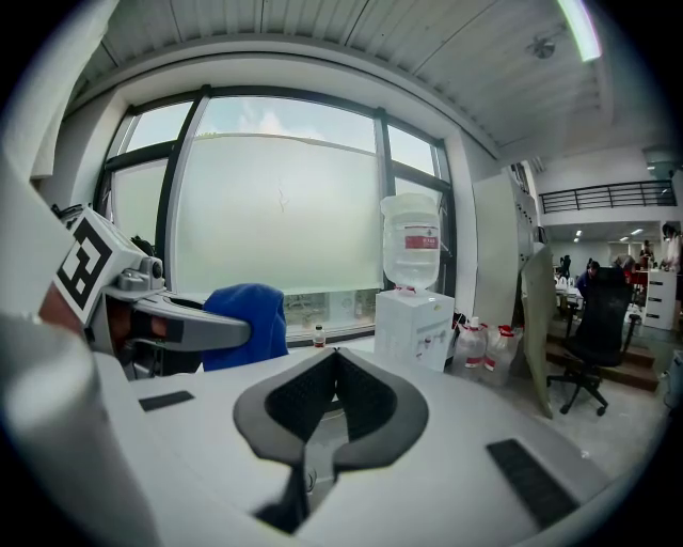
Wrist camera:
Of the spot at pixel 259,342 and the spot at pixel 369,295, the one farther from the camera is the spot at pixel 369,295.
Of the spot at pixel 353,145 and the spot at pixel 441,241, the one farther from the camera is the spot at pixel 441,241.
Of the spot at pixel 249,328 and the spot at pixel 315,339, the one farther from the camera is the spot at pixel 315,339.
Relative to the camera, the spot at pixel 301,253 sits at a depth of 111.8 cm.
